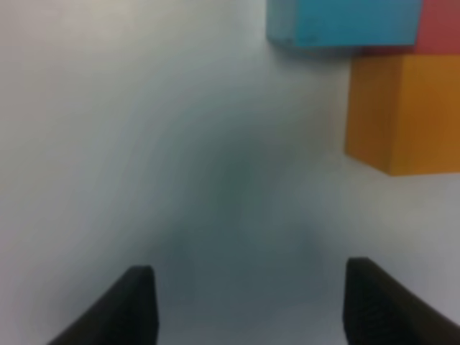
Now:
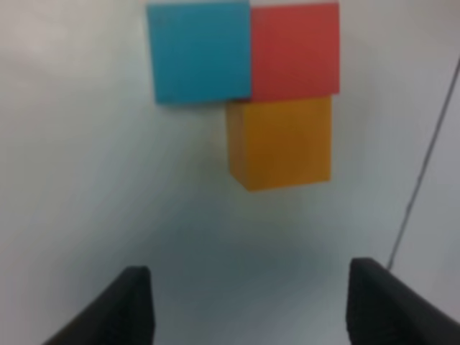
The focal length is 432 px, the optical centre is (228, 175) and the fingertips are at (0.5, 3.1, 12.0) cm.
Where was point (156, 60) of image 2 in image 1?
out of view
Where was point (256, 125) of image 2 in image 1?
[415, 82]
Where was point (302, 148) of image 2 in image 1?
out of view
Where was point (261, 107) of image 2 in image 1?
[425, 59]
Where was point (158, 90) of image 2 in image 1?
[292, 27]
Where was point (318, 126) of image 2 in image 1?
out of view
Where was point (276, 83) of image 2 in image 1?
[447, 29]
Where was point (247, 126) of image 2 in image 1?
[404, 83]
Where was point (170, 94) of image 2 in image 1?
[313, 32]
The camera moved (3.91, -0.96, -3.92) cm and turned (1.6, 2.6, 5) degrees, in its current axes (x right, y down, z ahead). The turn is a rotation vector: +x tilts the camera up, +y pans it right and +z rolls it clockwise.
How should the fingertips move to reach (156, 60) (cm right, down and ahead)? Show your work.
Match in image 1: out of view, so can't triangulate
Estimated depth ≈ 16.6 cm
Right of the camera = (x − centre x) × depth / focal length = (156 − 228) × 16.6 / 432 = -2.8 cm
Down from the camera = (y − centre y) × depth / focal length = (60 − 175) × 16.6 / 432 = -4.4 cm
From the fingertips = (right, down, depth) − fingertips = (-2.8, -4.4, 16.6) − (0.5, 3.1, 12.0) = (-3.3, -7.5, 4.6) cm
Would closing now pinch that exact spot? no
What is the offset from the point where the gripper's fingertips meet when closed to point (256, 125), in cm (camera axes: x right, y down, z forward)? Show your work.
Match in image 1: (415, 82)
Lens distortion: small
Without the rotation = (415, 82) rotated by (-1.6, -2.6, -5) degrees = (383, 81)
Shift in x = 383 − 256 = 127 px
Pixels from centre = 383 − 228 = 155 px
Depth = (focal length × move right − pixels from centre × move ahead) / shift = (432 × 3.91 − 155 × (-3.92)) / 127 = (1689.12 − (-607.6)) / 127 = 2296.72 / 127 = 18.1 cm
Right of the camera = (x − centre x) × depth / focal length = (256 − 228) × 18.1 / 432 = 1.2 cm
Down from the camera = (y − centre y) × depth / focal length = (125 − 175) × 18.1 / 432 = -2.1 cm
From the fingertips = (right, down, depth) − fingertips = (1.2, -2.1, 18.1) − (0.5, 3.1, 12.0) = (0.7, -5.2, 6.1) cm
Would closing now pinch that exact spot? no
